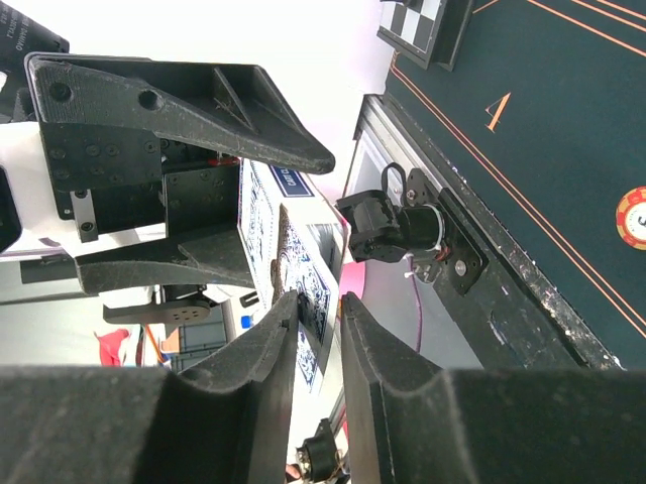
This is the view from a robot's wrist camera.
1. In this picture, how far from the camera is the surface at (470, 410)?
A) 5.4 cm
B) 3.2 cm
B) 3.2 cm
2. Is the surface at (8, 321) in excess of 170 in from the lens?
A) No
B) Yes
A) No
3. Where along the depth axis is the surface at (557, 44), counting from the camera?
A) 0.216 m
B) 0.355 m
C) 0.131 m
B) 0.355 m
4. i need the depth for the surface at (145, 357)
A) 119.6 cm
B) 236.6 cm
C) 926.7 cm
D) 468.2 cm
B) 236.6 cm
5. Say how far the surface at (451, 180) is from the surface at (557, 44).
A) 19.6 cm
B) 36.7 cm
A) 19.6 cm
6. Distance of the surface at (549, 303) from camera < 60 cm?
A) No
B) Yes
B) Yes
